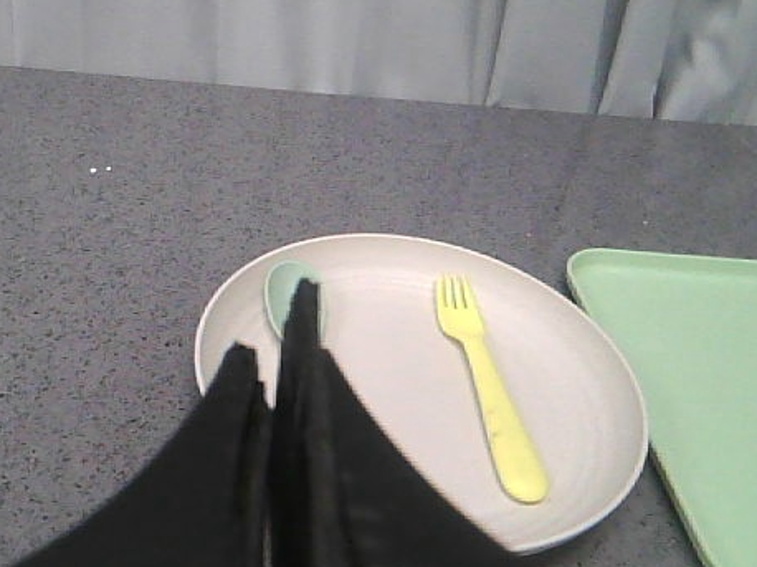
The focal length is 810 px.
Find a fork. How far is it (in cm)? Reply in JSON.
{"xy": [519, 465], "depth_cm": 38.1}
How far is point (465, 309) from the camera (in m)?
0.475
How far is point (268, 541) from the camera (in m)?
0.099
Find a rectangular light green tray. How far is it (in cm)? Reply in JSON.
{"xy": [713, 333], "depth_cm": 49.3}
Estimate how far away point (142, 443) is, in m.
0.385
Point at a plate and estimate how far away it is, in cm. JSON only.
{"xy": [574, 389], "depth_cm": 43.0}
